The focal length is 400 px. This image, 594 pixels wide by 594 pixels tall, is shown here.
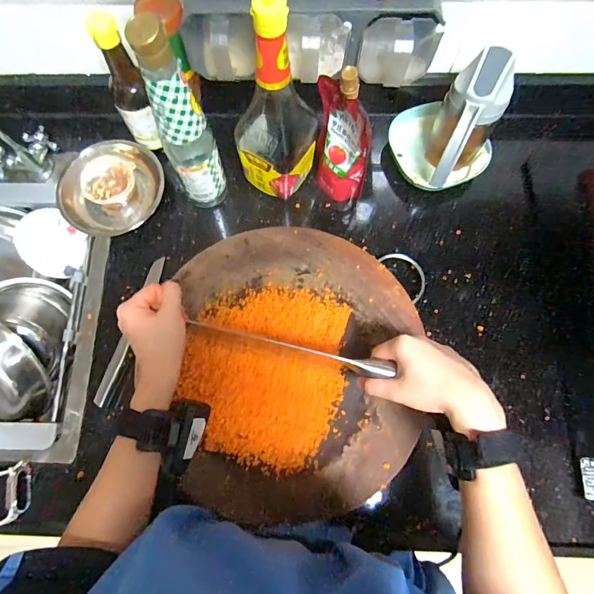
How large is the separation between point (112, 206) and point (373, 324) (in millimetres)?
404

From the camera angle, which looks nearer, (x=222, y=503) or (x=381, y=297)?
(x=222, y=503)

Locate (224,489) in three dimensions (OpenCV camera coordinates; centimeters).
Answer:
(-7.9, 20.7, 42.4)

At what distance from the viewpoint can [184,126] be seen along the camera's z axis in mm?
415

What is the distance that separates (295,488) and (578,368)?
14.14 inches

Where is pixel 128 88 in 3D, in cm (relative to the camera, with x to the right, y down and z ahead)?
(-20.9, -25.9, 48.3)

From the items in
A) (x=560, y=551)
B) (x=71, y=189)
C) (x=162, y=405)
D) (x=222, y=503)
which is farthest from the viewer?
(x=71, y=189)

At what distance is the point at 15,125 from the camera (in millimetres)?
588

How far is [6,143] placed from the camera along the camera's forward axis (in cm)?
52.9

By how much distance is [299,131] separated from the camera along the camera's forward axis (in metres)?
0.476

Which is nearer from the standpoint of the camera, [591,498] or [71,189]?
[591,498]

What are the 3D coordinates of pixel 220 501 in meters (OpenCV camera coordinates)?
(-0.083, 0.219, 0.420)

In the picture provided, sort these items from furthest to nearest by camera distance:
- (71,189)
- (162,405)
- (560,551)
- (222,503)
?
(71,189)
(560,551)
(222,503)
(162,405)

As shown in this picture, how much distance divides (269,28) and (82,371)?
1.475ft

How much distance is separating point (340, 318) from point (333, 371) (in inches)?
2.55

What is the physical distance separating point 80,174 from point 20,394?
1.004 ft

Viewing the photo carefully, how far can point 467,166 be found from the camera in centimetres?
57.1

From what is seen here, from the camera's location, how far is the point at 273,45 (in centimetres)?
36.4

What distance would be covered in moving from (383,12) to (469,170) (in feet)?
0.855

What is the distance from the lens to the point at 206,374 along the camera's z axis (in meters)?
0.453

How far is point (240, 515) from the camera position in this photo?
16.47 inches

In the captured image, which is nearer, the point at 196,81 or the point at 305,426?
the point at 305,426

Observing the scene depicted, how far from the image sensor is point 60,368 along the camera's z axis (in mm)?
515
